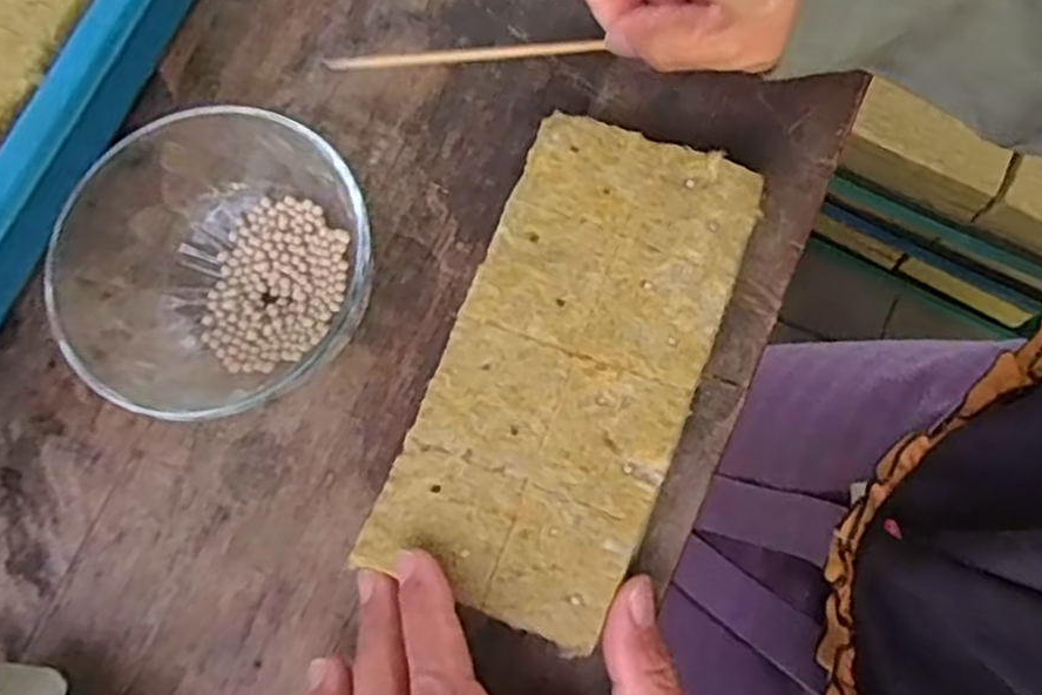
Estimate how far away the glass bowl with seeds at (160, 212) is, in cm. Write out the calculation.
Endpoints: (44, 262), (371, 262)
True size ≈ 10.2 cm
Size in the image = 371 - 44 = 327 px
Focal length ≈ 810 px
Distance = focal length * true size / size in the image = 810 * 10.2 / 327 = 25.3 cm
